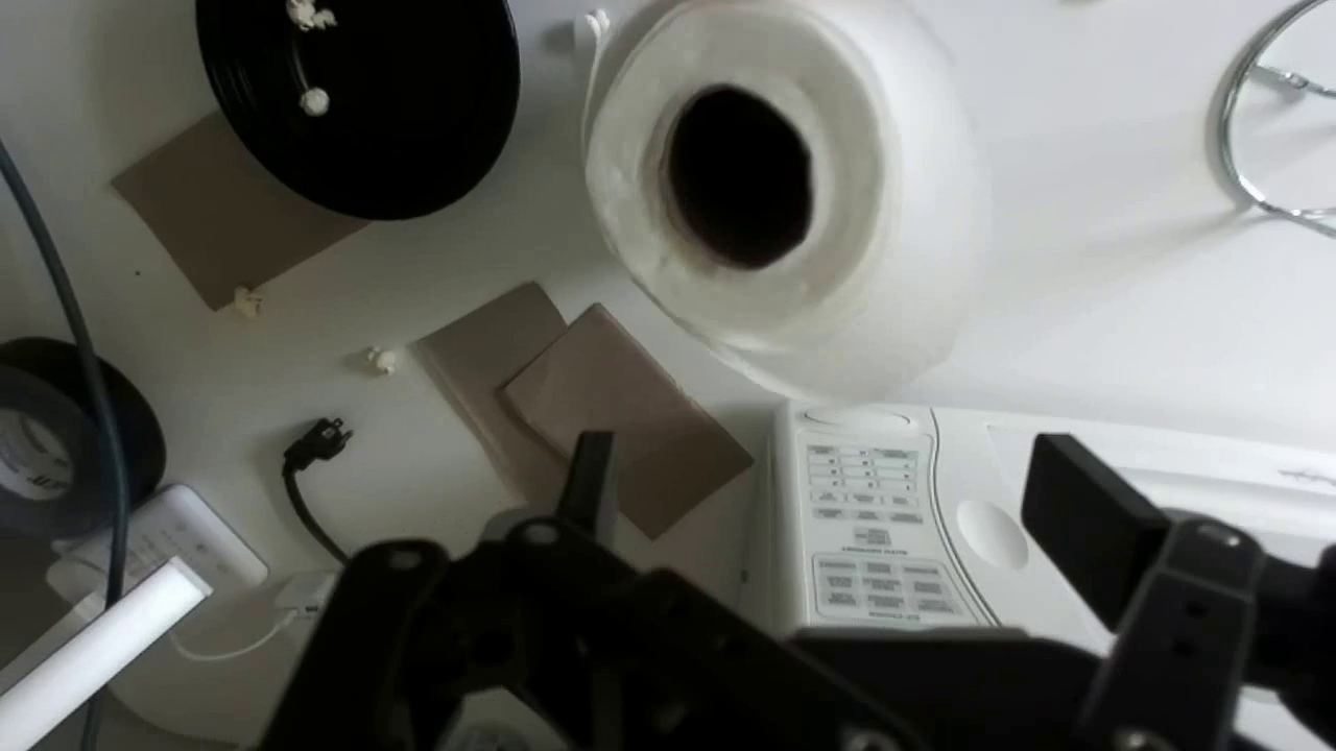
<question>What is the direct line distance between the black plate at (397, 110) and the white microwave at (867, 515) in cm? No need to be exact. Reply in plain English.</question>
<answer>The distance separating the black plate at (397, 110) and the white microwave at (867, 515) is roughly 37cm.</answer>
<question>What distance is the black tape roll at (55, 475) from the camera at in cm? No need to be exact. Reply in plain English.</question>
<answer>The black tape roll at (55, 475) has a depth from the camera of 59cm.</answer>
